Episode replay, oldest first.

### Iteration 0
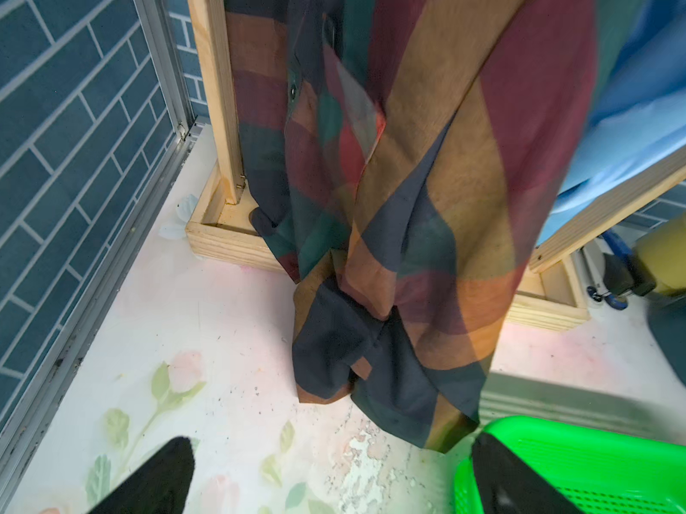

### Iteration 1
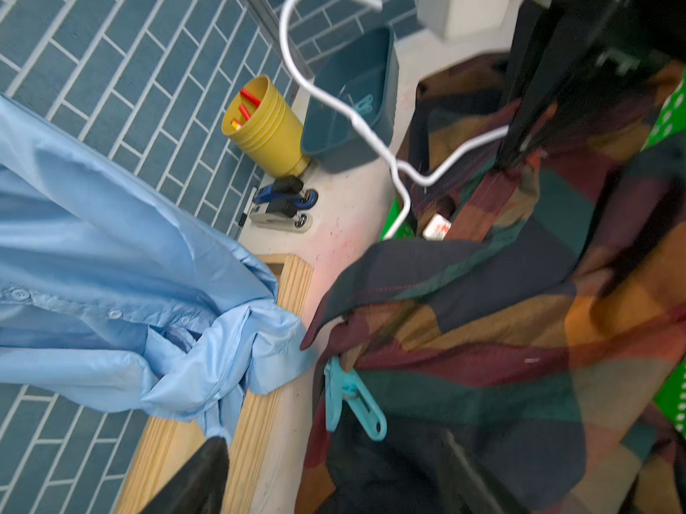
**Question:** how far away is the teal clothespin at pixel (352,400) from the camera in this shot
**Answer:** 0.150m

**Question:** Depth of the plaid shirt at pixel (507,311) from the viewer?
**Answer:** 0.184m

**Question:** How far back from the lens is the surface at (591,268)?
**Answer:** 0.188m

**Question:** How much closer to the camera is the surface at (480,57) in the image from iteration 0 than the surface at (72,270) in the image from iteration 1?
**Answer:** 0.161m

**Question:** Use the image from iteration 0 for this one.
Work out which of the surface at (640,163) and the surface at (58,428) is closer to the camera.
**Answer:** the surface at (640,163)

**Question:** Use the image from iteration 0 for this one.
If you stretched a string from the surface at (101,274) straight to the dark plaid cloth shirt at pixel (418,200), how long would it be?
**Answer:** 0.456m

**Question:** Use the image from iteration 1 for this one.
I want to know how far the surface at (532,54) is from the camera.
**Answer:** 0.171m

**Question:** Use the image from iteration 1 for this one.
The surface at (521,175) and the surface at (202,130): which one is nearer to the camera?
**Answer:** the surface at (521,175)

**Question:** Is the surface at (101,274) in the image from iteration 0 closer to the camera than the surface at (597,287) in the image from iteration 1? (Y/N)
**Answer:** N

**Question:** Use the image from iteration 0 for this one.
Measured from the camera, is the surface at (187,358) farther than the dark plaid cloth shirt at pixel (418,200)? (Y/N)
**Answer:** Y

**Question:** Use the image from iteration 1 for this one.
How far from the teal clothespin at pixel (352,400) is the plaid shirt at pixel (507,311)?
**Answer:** 0.111m

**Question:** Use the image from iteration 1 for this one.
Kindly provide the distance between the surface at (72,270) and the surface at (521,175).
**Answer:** 0.404m

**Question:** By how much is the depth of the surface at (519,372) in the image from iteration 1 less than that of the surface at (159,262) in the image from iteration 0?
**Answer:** 0.212m

